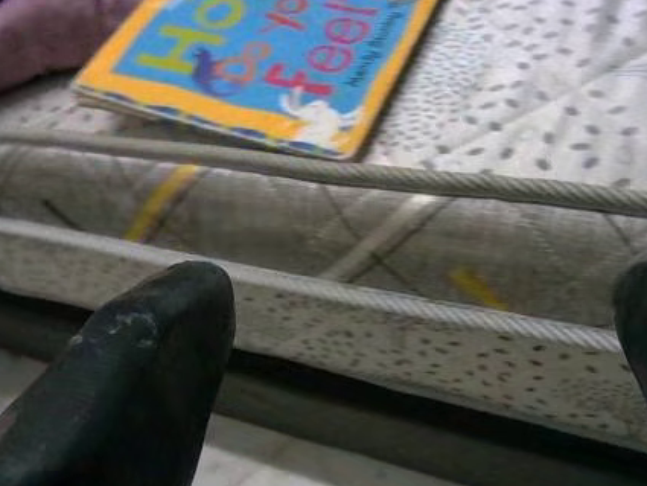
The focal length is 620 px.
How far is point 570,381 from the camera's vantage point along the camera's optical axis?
343 millimetres

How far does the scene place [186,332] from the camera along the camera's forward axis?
81 millimetres

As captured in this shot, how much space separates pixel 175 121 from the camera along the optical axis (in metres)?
0.371

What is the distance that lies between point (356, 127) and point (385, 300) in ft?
0.321

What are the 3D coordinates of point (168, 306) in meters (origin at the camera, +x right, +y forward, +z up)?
(-0.019, 0.078, -0.008)

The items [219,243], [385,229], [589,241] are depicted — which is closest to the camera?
[589,241]

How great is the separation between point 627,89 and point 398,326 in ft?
0.602

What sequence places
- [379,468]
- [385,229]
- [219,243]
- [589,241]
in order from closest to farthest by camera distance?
[589,241] < [385,229] < [219,243] < [379,468]

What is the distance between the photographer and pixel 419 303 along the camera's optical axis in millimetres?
337

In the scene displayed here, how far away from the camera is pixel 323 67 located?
0.368 m

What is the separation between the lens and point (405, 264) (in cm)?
32.7

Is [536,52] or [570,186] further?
[536,52]

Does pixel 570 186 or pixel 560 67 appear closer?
pixel 570 186

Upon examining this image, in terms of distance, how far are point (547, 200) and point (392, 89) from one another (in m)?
0.123

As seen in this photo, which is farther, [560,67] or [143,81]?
[143,81]

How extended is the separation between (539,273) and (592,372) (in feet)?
0.251

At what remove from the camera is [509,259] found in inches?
11.64

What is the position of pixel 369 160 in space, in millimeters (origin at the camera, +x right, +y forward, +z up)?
(25, 336, 44)

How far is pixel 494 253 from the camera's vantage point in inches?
11.75

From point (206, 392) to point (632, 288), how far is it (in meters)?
0.067

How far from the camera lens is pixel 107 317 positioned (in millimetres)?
75

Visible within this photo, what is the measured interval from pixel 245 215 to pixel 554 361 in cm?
19.3

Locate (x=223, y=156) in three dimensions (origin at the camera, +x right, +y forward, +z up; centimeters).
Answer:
(-5.6, 35.9, 4.9)
